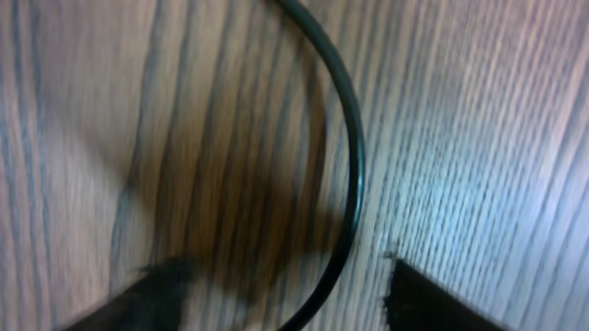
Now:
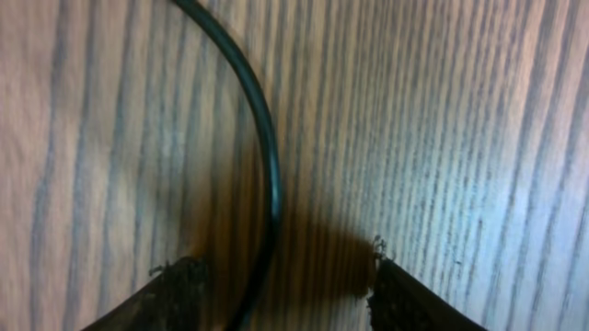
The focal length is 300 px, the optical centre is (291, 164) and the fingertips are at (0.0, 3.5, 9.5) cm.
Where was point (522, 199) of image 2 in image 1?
[551, 208]
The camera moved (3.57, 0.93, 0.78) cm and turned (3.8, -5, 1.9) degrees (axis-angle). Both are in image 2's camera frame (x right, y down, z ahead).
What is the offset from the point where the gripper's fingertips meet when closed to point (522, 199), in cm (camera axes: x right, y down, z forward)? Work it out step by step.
In image 1: (551, 208)
Lens distortion: small
Corrected for the turn = (551, 208) rotated by (-3.8, 5, -1.9) degrees = (606, 223)
Shift in x = 606 - 522 = 84 px
Pixels from centre = 606 - 291 = 315 px
Depth = (focal length × move right - pixels from centre × move ahead) / shift = (300 × 3.57 - 315 × 0.78) / 84 = (1071 - 245.7) / 84 = 825.3 / 84 = 9.8 cm
Right of the camera = (x - centre x) × depth / focal length = (522 - 291) × 9.8 / 300 = 7.5 cm
Down from the camera = (y - centre y) × depth / focal length = (199 - 164) × 9.8 / 300 = 1.1 cm
From the fingertips = (right, down, depth) - fingertips = (7.5, 1.1, 9.8) - (0.0, 3.5, 9.5) = (7.5, -2.4, 0.3) cm
Between the fingers? no
